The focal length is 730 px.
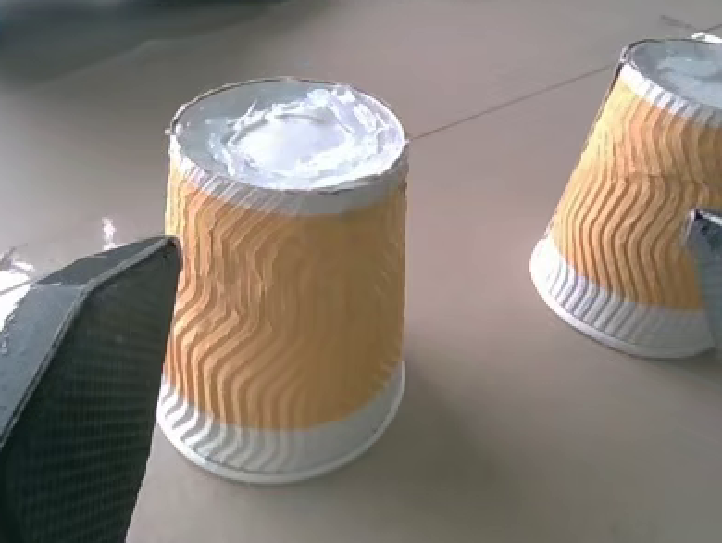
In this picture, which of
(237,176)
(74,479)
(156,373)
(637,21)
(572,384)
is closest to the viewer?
(74,479)

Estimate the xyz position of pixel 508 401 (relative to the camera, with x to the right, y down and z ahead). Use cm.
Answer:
(4.1, 3.6, 20.6)

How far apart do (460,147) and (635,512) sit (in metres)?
0.172

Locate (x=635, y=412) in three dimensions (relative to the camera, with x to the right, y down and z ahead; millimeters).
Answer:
(77, 40, 208)

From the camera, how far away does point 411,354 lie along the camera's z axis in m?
0.216

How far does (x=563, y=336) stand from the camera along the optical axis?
0.229 meters

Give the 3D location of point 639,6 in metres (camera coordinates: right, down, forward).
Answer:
(0.187, -0.178, 0.475)

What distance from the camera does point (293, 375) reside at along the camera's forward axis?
0.578 feet

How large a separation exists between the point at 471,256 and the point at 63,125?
17.5cm

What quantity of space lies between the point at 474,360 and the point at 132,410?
0.148 metres

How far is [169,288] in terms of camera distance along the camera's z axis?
98 mm

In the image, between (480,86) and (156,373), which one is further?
(480,86)

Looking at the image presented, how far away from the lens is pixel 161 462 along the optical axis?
179 millimetres

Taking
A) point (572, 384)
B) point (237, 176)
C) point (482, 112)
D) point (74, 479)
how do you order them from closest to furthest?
point (74, 479), point (237, 176), point (572, 384), point (482, 112)

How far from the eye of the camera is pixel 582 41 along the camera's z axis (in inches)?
16.42

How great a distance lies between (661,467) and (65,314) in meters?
0.170

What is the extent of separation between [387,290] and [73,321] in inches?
4.51

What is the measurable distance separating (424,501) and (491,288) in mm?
86

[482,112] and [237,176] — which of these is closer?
[237,176]

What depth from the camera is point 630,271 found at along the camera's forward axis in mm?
221

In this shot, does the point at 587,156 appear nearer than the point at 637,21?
Yes

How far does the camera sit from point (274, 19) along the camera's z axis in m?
0.402

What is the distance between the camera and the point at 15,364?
66 mm
